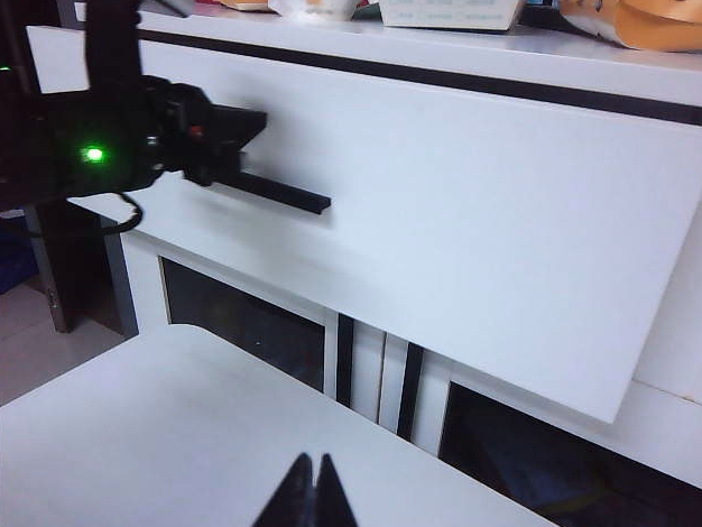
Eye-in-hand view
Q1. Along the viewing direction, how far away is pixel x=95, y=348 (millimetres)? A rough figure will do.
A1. About 1704 millimetres from the camera.

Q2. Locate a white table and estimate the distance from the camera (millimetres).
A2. x=153, y=431, 458 millimetres

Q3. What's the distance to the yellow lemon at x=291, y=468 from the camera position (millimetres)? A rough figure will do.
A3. This photo doesn't show any yellow lemon.

